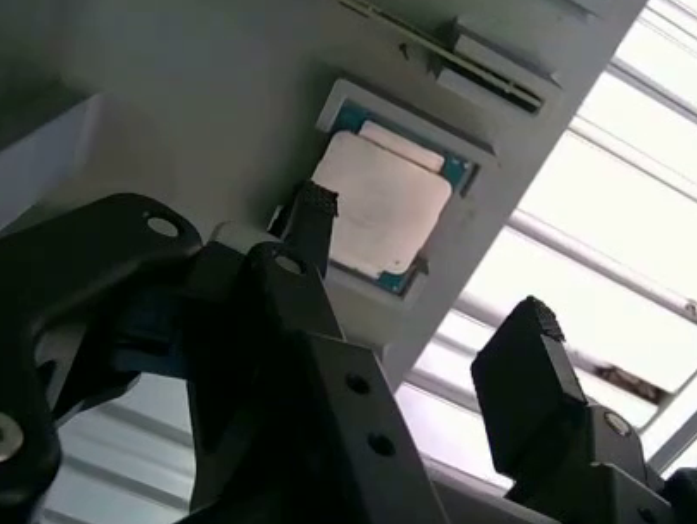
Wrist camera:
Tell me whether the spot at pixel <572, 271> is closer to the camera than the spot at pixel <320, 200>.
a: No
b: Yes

a

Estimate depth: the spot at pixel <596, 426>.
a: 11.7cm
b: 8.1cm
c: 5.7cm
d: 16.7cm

a

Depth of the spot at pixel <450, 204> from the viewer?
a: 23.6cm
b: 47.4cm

a

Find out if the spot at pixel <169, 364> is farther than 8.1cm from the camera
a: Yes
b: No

a

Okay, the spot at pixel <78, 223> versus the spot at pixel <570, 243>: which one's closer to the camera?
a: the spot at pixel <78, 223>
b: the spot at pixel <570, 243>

a

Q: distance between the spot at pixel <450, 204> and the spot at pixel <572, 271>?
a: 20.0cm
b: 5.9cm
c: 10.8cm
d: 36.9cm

b

